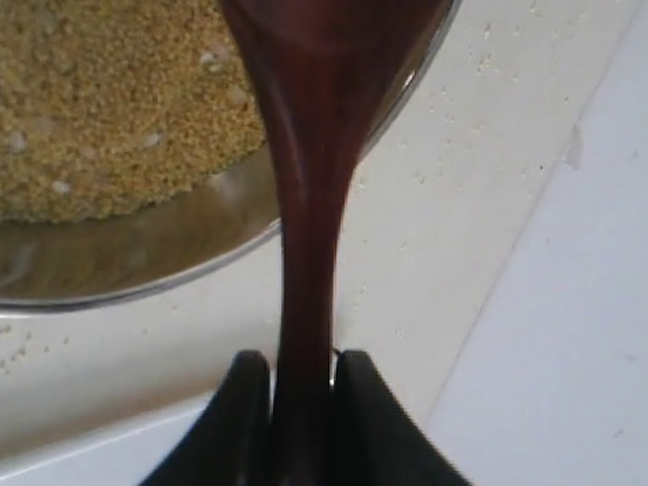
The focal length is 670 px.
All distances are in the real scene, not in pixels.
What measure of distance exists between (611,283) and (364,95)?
12.83 inches

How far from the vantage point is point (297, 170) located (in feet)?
0.31

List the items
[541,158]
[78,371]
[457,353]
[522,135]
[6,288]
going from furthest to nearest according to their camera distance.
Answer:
[457,353] → [541,158] → [522,135] → [78,371] → [6,288]

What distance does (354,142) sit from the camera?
97mm

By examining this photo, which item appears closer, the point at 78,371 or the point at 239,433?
the point at 239,433

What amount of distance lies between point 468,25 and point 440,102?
0.109 feet

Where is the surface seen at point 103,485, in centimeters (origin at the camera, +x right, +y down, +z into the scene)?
(-9.7, 10.6, 30.0)

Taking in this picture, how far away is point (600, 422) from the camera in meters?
0.41

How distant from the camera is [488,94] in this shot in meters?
0.30

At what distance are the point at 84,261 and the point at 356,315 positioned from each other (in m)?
0.23

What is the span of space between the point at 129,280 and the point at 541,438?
371 millimetres

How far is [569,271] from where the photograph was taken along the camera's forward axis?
0.40m

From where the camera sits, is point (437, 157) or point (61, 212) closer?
point (61, 212)

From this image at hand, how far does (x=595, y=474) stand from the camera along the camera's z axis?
41.7 cm

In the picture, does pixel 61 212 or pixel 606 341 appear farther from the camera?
pixel 606 341

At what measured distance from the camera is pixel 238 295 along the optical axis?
27.6 cm

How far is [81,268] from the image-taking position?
13.6cm

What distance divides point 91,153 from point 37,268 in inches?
1.01

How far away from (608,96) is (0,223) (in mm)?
318

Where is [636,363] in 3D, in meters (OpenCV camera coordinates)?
(0.170, 0.065, 0.380)

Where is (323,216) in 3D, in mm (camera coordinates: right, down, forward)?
(0, -4, 97)

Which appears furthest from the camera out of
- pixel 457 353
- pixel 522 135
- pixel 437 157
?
pixel 457 353

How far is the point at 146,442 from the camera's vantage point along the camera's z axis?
298 millimetres
